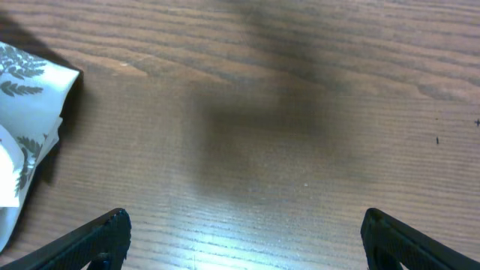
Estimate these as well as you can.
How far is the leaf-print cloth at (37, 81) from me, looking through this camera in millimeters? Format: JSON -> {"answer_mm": 192}
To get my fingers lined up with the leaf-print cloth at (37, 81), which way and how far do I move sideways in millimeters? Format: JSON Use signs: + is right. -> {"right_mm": -162}
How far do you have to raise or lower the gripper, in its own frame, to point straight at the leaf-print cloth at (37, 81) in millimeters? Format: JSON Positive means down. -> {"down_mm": -26}
